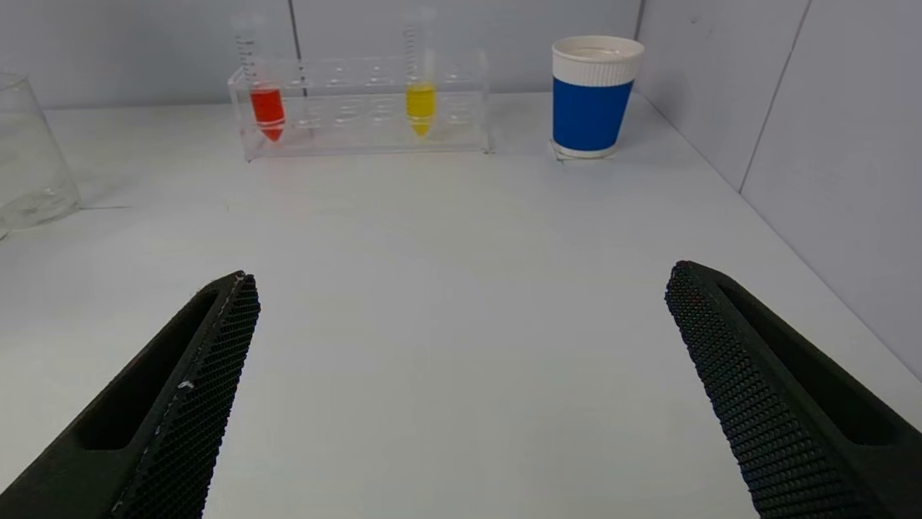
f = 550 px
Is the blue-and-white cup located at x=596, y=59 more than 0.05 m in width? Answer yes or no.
yes
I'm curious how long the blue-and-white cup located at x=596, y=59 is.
10.8 cm
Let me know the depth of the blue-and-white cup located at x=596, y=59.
44.3 cm
